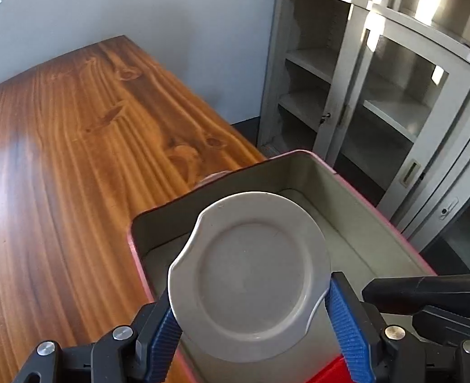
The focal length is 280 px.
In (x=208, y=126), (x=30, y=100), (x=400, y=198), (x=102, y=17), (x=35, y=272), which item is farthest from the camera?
(x=400, y=198)

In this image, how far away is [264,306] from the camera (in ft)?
0.330

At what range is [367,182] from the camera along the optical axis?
1031 mm

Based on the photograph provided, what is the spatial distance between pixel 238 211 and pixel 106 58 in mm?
618

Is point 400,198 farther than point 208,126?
Yes

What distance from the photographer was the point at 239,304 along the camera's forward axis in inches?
3.91

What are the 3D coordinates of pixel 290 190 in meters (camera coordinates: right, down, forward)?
(0.060, -0.001, 0.295)

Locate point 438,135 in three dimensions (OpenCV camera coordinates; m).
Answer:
(0.569, -0.171, 0.629)

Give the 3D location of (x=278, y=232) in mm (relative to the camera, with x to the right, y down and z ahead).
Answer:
(16, 16, 106)

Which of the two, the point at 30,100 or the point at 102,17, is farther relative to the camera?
the point at 102,17

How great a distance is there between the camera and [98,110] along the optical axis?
0.391 metres

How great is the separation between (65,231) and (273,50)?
1.087 m

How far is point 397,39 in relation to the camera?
2.008 ft

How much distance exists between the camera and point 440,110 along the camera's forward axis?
0.593 meters

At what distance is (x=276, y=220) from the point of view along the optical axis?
103mm

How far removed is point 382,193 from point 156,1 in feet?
3.433

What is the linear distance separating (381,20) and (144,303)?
87.4 cm

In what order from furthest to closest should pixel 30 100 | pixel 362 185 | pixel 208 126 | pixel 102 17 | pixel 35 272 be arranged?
1. pixel 362 185
2. pixel 102 17
3. pixel 30 100
4. pixel 208 126
5. pixel 35 272

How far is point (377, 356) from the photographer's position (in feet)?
0.205

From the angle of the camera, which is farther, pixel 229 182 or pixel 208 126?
pixel 208 126

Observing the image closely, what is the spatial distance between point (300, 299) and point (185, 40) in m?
0.949

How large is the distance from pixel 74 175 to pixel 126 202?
8.9 centimetres

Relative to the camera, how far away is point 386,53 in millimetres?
715
